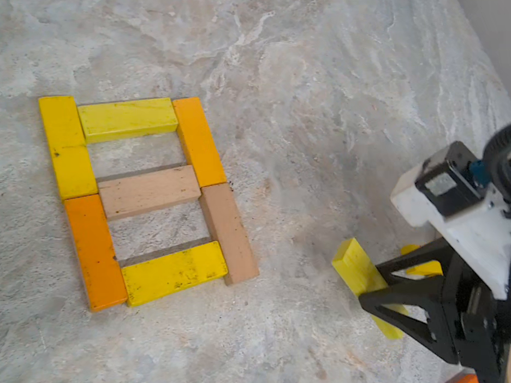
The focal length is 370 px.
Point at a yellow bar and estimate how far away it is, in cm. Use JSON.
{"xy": [351, 261], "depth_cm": 33.3}
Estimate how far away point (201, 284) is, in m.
0.33
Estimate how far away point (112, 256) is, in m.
0.29
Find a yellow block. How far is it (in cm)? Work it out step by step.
Position in the image: (172, 273)
Edge pixels: (126, 287), (223, 259)
Apparent span = √((223 − 126)² + (287 − 259)²) = 101 px
True span ≈ 8.5 cm
Distance = focal length × true span ÷ apparent span = 370 × 8.5 ÷ 101 = 31.1 cm
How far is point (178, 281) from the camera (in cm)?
30.4
